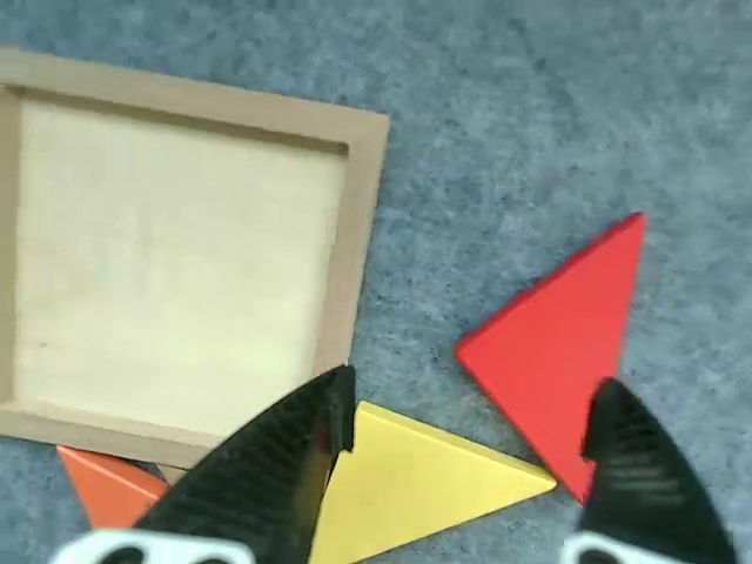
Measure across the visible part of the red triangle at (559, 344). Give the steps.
Real size: about 4.3 cm
Edge pixels: (481, 326), (618, 359)
Size in the image = sqrt((618 - 481)^2 + (359 - 326)^2) = 141 px
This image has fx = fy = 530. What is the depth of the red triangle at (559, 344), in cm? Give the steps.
Distance from the camera = focal length * real size / size in the image = 530 * 4.3 / 141 = 16.2 cm
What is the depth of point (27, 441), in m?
0.187
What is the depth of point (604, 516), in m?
0.081
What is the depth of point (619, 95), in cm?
15.4
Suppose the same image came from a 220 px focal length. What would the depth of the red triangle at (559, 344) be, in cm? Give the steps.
Distance from the camera = focal length * real size / size in the image = 220 * 4.3 / 141 = 6.7 cm
